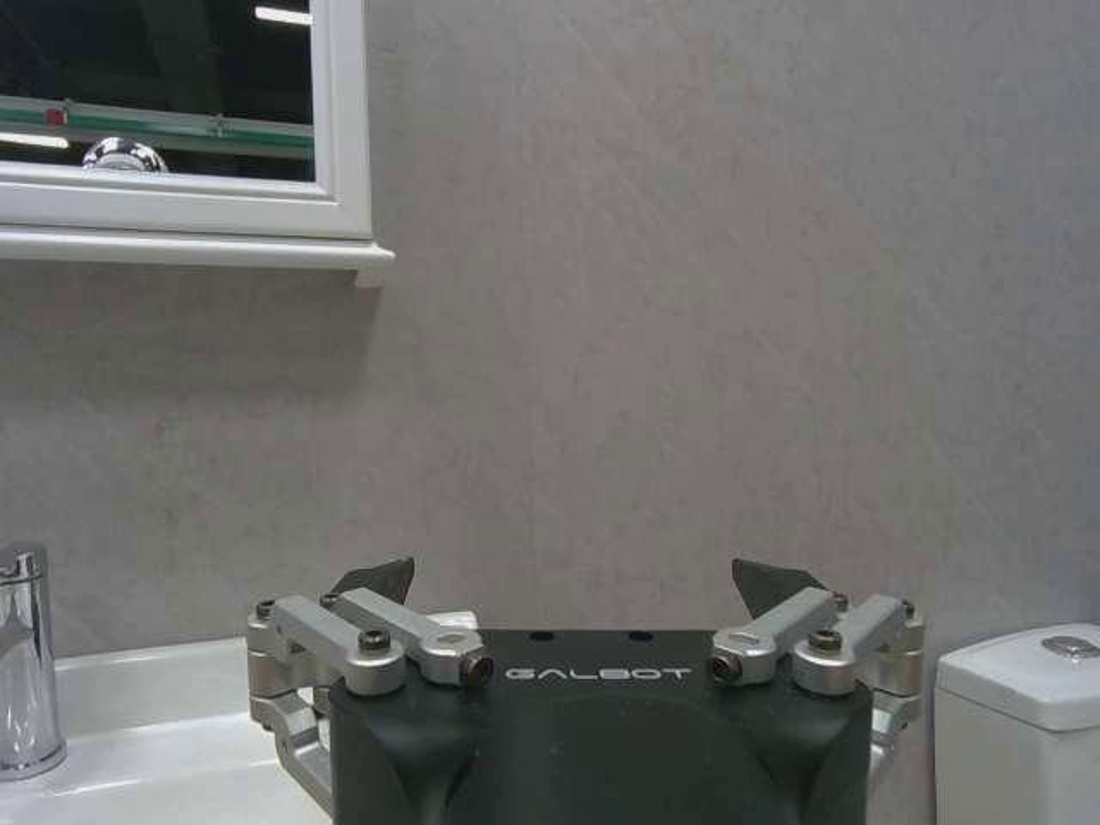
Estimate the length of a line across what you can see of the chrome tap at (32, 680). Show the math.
Actual size ≈ 19.3 cm
Edges: (32, 543), (32, 776)
Size in pixels = 776 - 543 = 233 px
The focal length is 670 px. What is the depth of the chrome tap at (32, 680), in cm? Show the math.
Depth = focal length * actual size / size in pixels = 670 * 19.3 / 233 = 55.5 cm
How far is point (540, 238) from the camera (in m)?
0.772
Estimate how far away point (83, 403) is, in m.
0.633
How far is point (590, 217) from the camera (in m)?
0.791
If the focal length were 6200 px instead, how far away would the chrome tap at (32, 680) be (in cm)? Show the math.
Depth = focal length * actual size / size in pixels = 6200 * 19.3 / 233 = 513.6 cm
